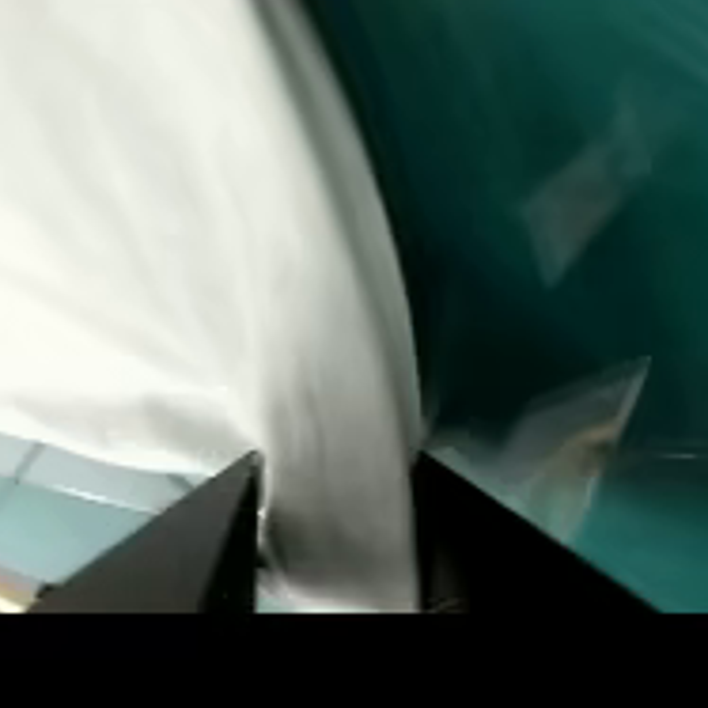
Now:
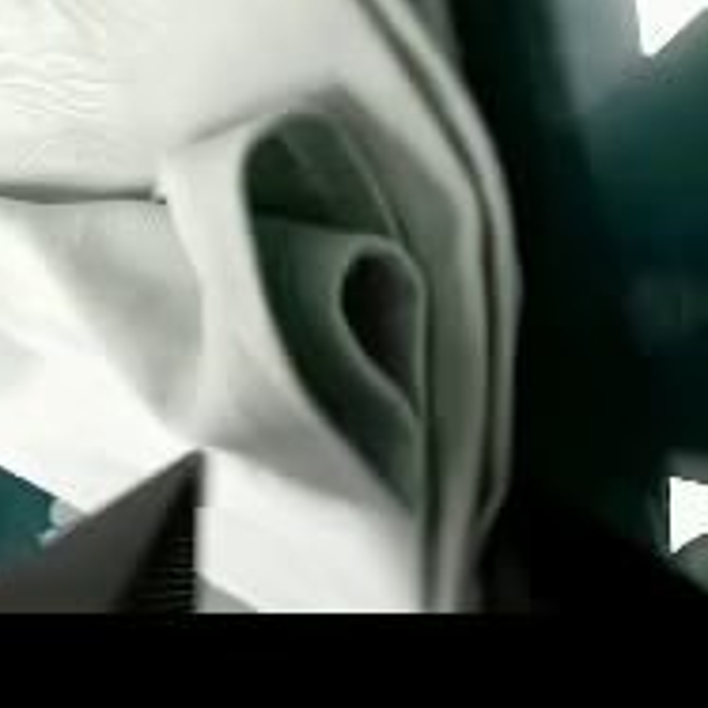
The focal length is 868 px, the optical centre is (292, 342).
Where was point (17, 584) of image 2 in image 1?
on the gripper
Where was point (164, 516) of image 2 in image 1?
on the gripper
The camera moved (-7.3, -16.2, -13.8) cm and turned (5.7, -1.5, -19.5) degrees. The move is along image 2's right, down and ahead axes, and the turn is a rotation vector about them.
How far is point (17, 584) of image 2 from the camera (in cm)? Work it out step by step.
Same point in image 1: it moves with the camera, so can't triangulate
Estimated depth ≈ 11.2 cm
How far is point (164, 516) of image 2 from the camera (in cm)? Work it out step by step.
Same point in image 1: it moves with the camera, so can't triangulate
Estimated depth ≈ 13.9 cm
